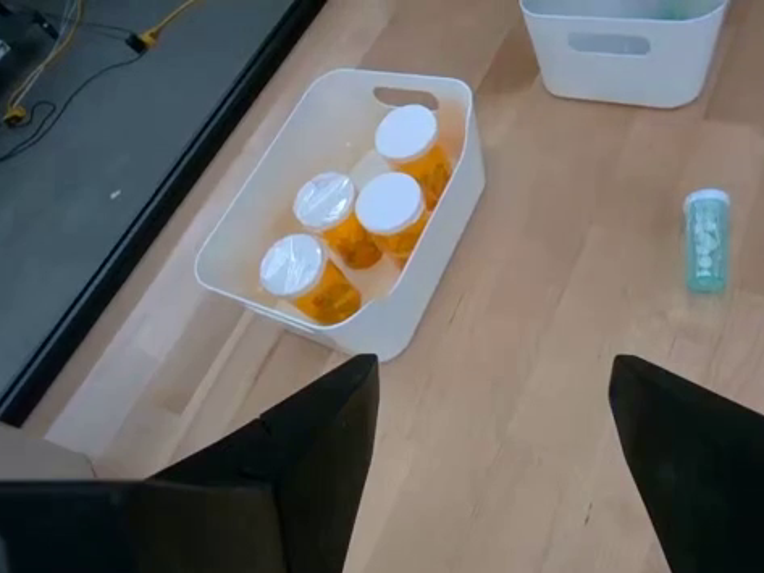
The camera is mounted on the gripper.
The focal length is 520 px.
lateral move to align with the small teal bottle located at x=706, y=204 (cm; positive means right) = +15.8
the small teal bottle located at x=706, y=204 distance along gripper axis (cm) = 23.8
